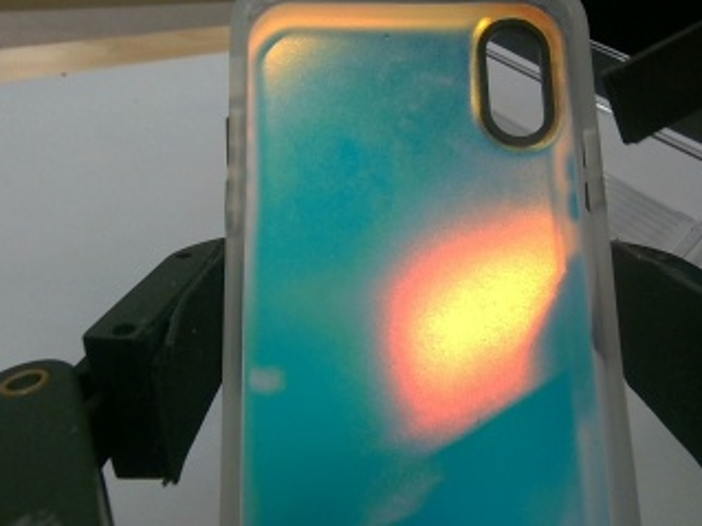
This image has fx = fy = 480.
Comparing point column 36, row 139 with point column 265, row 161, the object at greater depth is point column 36, row 139.
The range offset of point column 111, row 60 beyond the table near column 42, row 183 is 5.8 in.
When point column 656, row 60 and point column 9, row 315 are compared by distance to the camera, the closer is point column 656, row 60.
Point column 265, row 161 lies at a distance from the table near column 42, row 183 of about 8.1 in.
